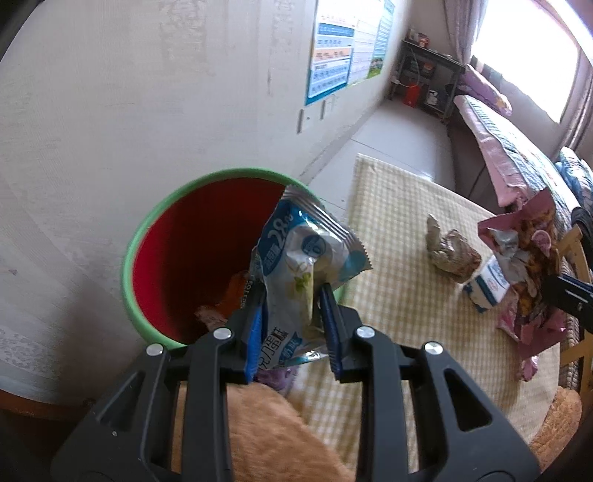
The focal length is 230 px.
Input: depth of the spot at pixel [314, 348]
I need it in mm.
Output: 107
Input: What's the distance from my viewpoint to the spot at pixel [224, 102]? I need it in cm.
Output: 36.5
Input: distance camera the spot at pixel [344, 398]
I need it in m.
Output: 0.165
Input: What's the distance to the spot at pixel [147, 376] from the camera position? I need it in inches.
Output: 1.9
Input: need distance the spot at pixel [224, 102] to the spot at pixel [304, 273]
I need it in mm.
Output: 397
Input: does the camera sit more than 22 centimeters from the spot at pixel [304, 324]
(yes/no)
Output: no
